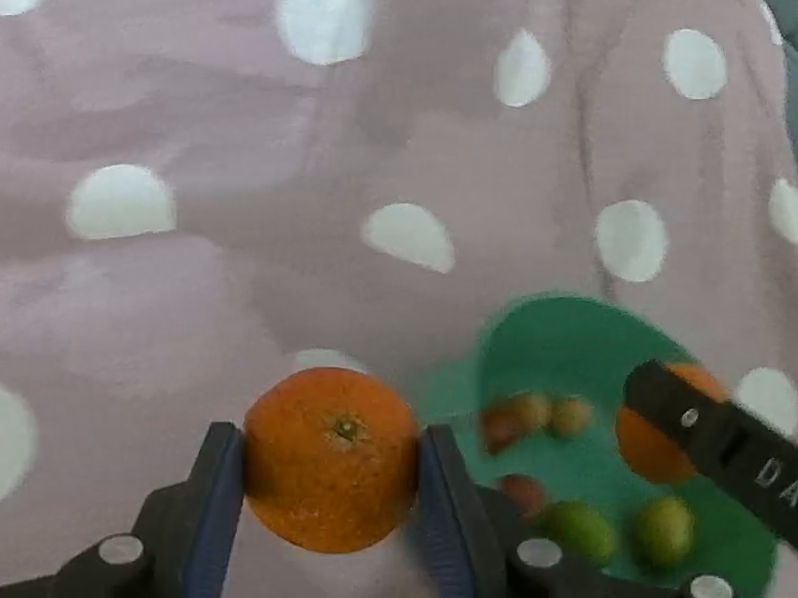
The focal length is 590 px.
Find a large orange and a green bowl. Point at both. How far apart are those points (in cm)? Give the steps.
Large orange: at (333, 443), depth ≈ 11.2 cm
Green bowl: at (554, 344), depth ≈ 31.9 cm
Offset across the image ≈ 12.6 cm
Depth offset = 31.9 - 11.2 = 20.7 cm
Straight-line distance = sqrt(offset across the image^2 + depth offset^2) = sqrt(12.6^2 + 20.7^2) = 24.2 cm
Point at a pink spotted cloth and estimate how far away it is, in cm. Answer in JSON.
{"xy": [10, 56], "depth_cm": 26.4}
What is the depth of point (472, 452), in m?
0.214
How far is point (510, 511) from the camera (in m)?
0.091
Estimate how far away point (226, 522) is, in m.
0.096
